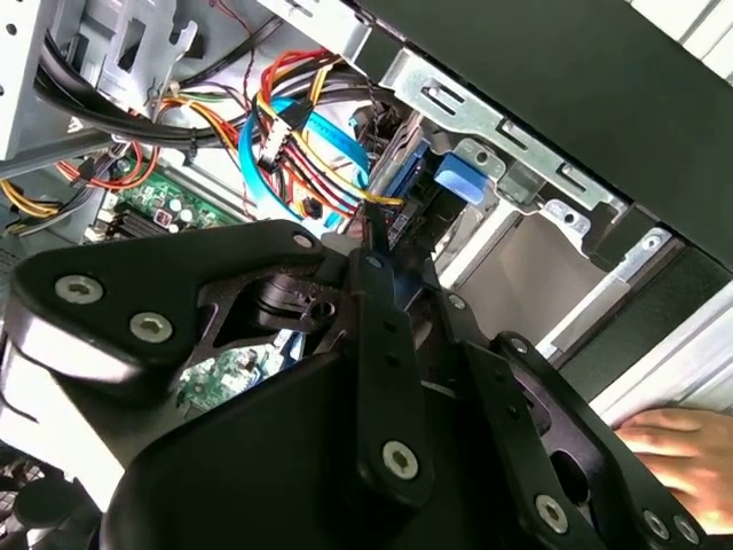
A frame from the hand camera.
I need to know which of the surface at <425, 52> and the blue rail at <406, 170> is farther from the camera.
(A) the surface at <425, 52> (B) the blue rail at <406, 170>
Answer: (B) the blue rail at <406, 170>
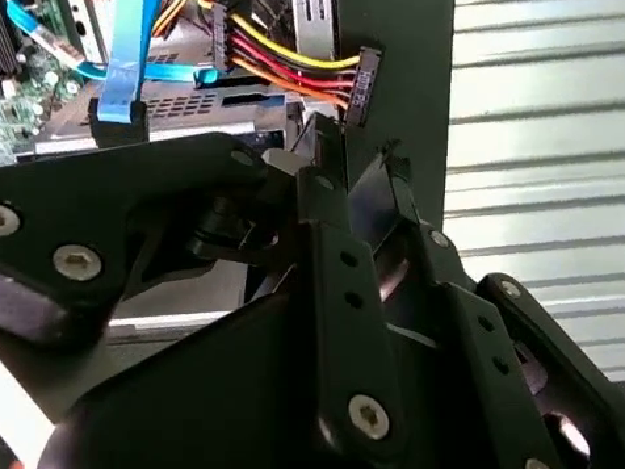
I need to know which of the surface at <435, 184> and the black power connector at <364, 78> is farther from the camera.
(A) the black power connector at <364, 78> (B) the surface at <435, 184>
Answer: (B) the surface at <435, 184>
